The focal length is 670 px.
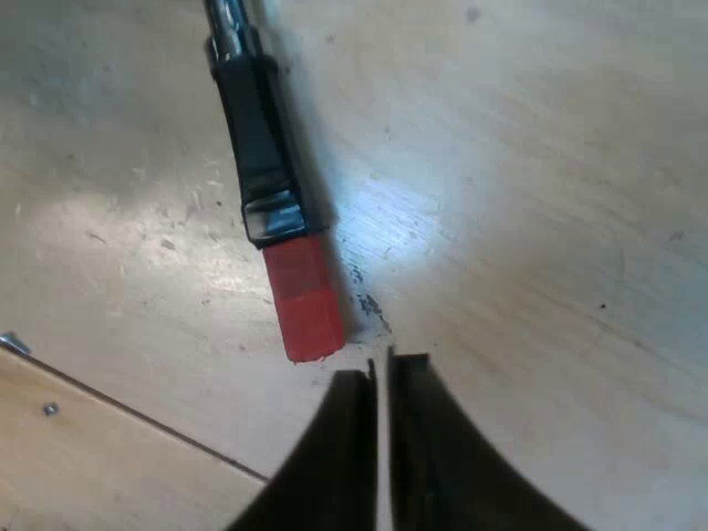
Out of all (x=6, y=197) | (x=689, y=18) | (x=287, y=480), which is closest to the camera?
(x=287, y=480)

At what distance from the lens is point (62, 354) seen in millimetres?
306

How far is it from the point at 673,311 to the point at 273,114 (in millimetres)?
170

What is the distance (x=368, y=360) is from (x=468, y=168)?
0.088 metres

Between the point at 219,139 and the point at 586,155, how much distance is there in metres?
0.149

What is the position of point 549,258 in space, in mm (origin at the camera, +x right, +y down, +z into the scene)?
(73, -8, 266)

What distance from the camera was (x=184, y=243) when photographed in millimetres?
291

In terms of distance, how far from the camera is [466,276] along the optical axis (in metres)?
0.272

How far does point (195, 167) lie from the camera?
288mm

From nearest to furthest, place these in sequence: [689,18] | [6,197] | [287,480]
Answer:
[287,480] < [689,18] < [6,197]

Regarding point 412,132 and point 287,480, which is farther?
point 412,132

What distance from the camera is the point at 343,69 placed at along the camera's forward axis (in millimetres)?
274

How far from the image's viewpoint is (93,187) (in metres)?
0.296

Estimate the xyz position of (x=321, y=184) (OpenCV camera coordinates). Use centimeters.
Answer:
(-1.8, -3.9, 27.9)

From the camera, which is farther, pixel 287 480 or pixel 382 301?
pixel 382 301

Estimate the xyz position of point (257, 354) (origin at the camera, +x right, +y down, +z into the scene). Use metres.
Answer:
(-0.046, 0.033, 0.290)

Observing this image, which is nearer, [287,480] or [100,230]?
[287,480]

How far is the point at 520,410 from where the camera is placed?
0.273 metres

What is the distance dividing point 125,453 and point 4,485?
6.5 cm

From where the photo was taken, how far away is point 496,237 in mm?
269

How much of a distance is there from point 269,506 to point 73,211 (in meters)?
0.259

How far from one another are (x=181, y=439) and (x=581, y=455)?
6.66 inches

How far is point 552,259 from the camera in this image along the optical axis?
266mm
